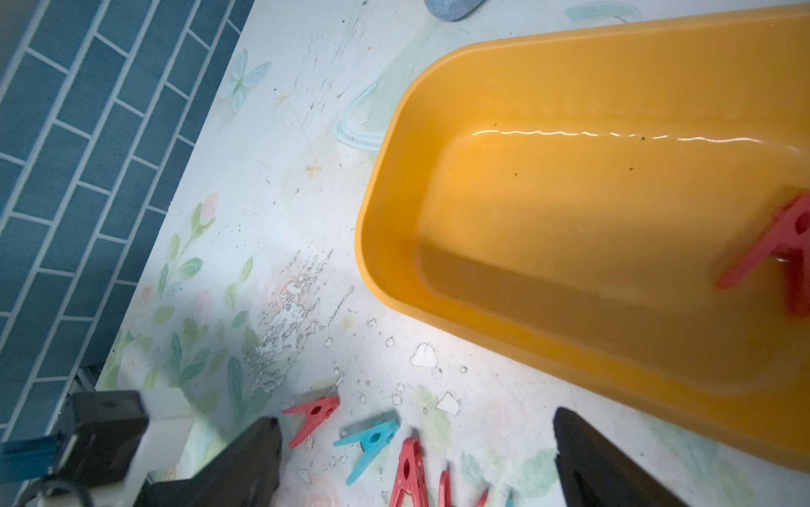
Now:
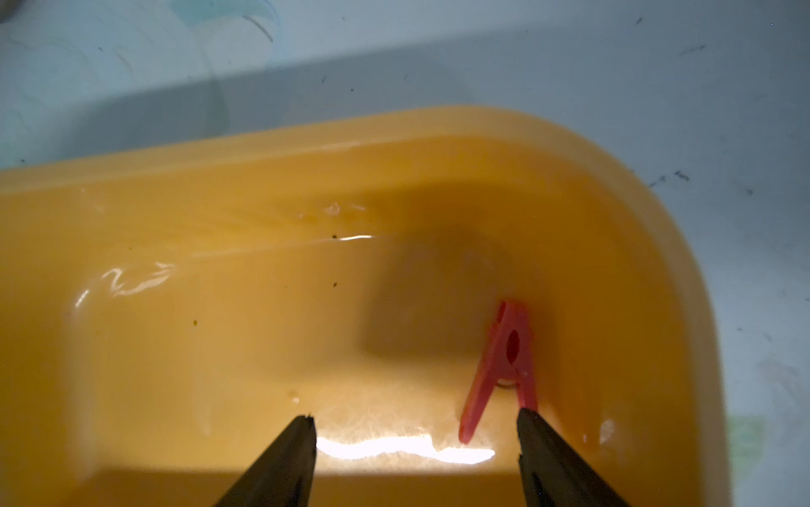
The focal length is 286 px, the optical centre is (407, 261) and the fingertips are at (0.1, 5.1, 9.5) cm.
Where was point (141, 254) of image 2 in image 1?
[501, 127]
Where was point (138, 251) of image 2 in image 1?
[499, 125]
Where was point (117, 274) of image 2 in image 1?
[481, 134]
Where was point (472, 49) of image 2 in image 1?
out of view
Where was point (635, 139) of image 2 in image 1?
out of view
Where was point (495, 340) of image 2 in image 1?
[782, 218]
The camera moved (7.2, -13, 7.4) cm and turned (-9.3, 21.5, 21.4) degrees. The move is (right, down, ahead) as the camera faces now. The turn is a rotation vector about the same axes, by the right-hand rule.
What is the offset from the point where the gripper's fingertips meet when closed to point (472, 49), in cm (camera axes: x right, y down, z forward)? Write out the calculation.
In image 1: out of view, so can't triangulate
Depth ≈ 12.3 cm
Right of the camera ≈ 2.8 cm
Down from the camera ≈ -8.6 cm
From the fingertips = (right, down, depth) - fingertips = (2.8, -8.6, 12.3) - (0.1, 5.1, 9.5) = (2.7, -13.7, 2.8) cm
Would closing now pinch that exact spot? no
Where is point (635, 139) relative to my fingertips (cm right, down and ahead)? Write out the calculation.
In image 1: out of view, so can't triangulate
Depth ≈ 11.6 cm
Right of the camera ≈ 9.2 cm
Down from the camera ≈ -4.7 cm
From the fingertips = (right, down, depth) - fingertips = (9.2, -4.7, 11.6) - (0.1, 5.1, 9.5) = (9.1, -9.8, 2.1) cm
Would closing now pinch that exact spot? no
